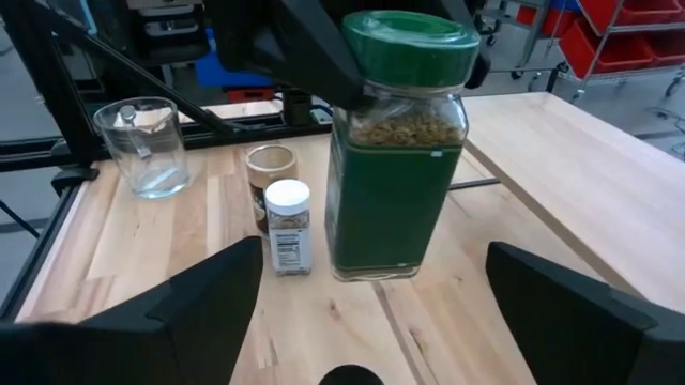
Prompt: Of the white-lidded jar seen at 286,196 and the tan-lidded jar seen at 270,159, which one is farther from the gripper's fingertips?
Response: tan-lidded jar

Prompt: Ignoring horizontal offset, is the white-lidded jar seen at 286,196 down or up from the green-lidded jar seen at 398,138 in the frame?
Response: down

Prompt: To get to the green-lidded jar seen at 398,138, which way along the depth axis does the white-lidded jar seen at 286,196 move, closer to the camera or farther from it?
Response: closer

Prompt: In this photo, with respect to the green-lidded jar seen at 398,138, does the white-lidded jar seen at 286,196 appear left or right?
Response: left

